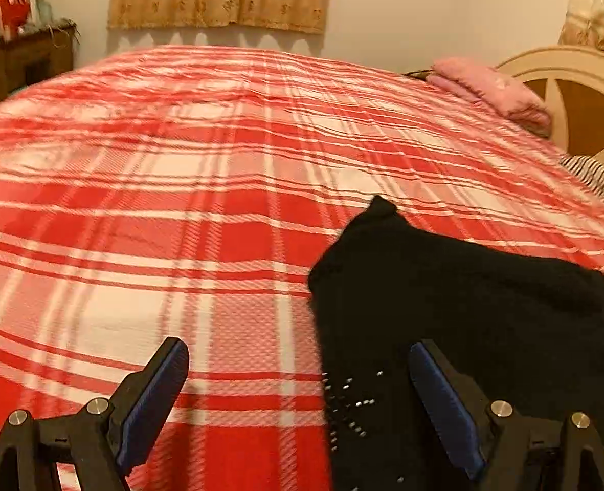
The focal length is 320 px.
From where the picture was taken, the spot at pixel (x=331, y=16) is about 1753 mm away.
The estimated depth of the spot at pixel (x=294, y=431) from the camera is 113 mm.
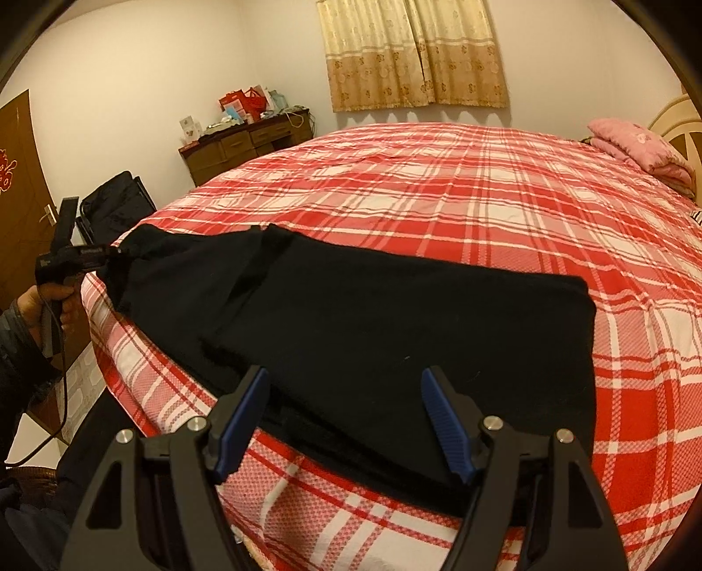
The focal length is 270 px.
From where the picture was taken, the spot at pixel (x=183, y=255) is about 299 mm away.
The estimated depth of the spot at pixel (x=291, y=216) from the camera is 334 mm.
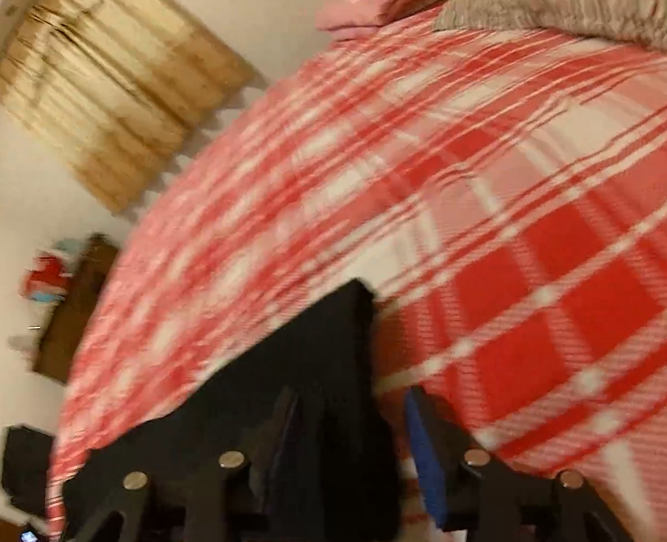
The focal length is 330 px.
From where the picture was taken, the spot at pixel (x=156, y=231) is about 998 mm away.
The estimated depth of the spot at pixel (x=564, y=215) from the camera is 124 mm.
